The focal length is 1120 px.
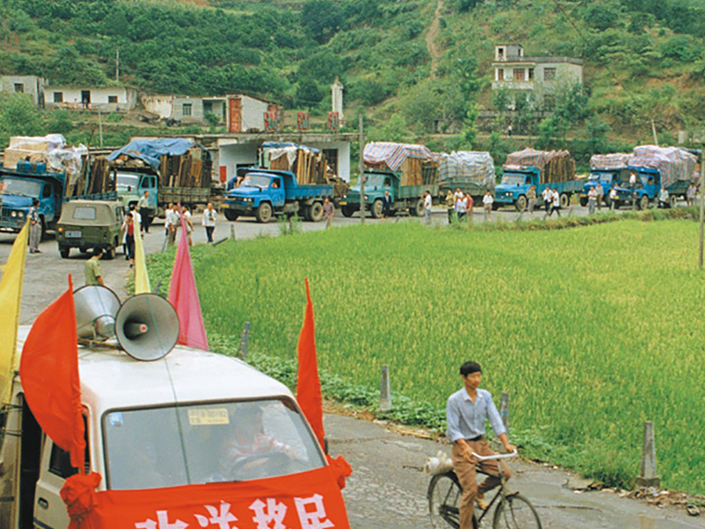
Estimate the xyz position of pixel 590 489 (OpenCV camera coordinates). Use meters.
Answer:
(2.47, 2.34, 11.43)

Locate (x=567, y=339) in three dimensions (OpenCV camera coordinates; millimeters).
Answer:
(3586, 1254, 18395)

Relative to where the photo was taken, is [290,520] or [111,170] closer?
[290,520]

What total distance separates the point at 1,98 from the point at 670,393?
6669cm

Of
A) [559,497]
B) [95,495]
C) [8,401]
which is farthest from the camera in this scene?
[559,497]

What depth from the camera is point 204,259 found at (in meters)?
30.3

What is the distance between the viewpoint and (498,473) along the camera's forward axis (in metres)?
8.87

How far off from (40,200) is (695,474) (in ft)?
94.4

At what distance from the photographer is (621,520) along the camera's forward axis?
407 inches

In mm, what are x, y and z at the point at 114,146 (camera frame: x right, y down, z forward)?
(-14466, -7197, 70204)

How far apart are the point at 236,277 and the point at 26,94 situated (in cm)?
5401

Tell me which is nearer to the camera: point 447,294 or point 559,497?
point 559,497

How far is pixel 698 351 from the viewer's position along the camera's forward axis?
58.1ft

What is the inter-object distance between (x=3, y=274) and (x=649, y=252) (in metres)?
28.6

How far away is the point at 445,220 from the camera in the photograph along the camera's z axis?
1890 inches

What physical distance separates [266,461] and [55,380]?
4.43ft

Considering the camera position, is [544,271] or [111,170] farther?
[111,170]

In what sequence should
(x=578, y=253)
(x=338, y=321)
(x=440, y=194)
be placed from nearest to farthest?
(x=338, y=321)
(x=578, y=253)
(x=440, y=194)

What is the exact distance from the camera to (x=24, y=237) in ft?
26.1

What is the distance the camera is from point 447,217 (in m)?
48.4

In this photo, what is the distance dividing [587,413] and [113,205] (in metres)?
21.2

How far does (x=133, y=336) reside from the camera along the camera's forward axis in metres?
7.74

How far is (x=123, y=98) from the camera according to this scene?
8138cm
